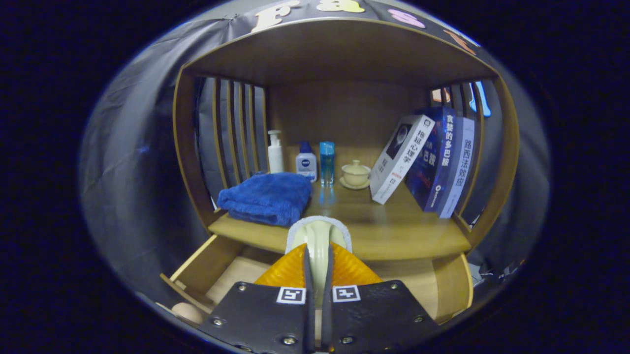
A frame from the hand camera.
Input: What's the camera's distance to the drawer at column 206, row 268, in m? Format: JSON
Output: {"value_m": 0.234}
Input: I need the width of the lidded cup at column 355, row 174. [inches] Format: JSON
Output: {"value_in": 2.8}
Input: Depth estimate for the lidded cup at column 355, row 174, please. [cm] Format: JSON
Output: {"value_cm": 40.5}
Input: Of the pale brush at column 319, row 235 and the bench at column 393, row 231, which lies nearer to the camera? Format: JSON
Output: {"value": "pale brush"}
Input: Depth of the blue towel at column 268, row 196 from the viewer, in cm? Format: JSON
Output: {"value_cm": 28.8}
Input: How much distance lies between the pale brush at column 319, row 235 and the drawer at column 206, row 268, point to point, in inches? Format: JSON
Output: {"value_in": 12.0}
